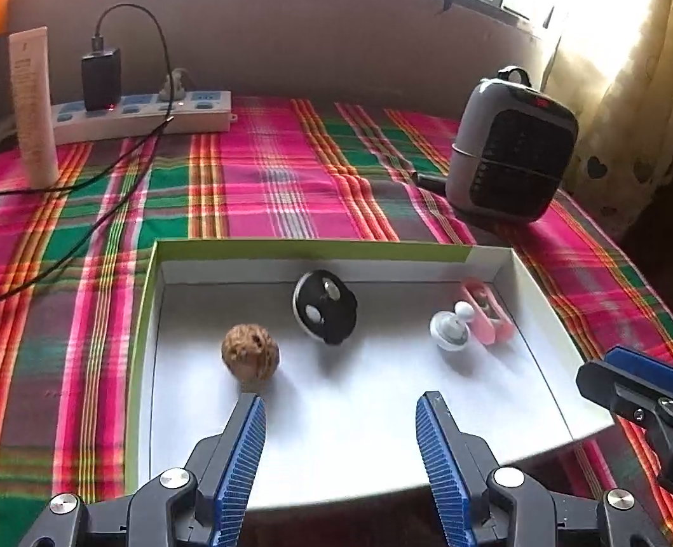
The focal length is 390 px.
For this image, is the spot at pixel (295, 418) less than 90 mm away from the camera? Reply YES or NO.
NO.
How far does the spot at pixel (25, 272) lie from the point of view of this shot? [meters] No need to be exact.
About 0.21 m from the camera.
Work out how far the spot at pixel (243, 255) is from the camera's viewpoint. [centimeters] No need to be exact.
The depth is 22 cm.
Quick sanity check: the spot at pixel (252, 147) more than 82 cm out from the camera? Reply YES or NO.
NO.
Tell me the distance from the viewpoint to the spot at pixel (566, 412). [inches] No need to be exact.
It's about 8 in away.
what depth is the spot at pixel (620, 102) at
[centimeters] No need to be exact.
That's 57 cm.
